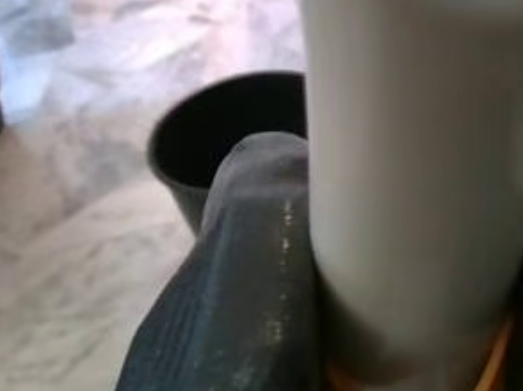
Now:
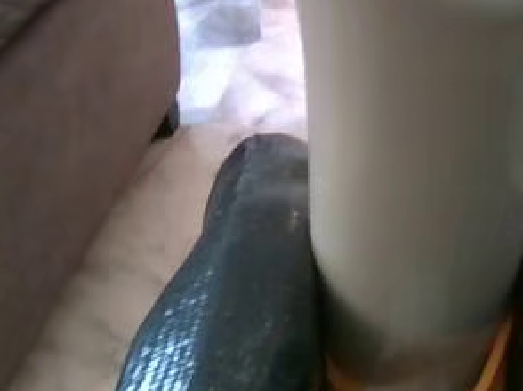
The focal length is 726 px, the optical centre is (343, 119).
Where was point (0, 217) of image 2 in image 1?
out of view
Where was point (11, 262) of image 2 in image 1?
out of view
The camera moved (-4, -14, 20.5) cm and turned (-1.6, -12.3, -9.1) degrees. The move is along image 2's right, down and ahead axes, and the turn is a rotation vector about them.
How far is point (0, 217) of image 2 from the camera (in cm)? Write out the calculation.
Match in image 1: out of view, so can't triangulate
Depth by eye: about 90.7 cm
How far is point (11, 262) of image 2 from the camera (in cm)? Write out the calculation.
Match in image 1: out of view, so can't triangulate
Depth by eye: about 92.9 cm
